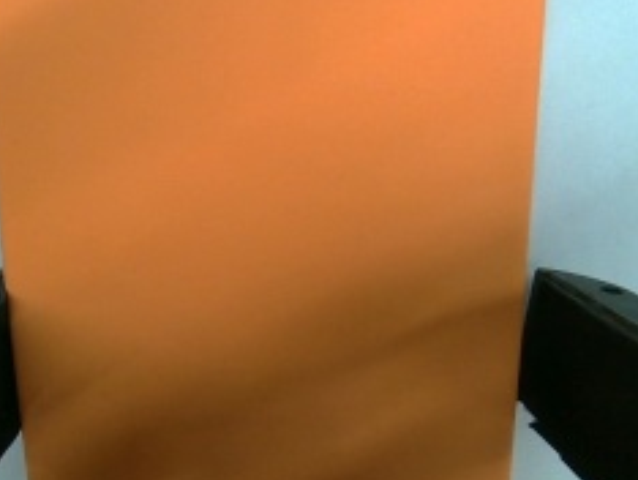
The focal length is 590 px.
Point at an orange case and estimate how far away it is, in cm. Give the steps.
Location: (265, 129)
Edge pixels: (12, 300), (522, 300)
Apparent span = 522 - 12 = 510 px
Real span ≈ 6.9 cm
Distance from the camera = focal length · real span / apparent span = 590 · 6.9 / 510 = 8.0 cm
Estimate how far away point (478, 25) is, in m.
0.073
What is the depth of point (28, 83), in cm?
7.4
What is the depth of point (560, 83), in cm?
9.1
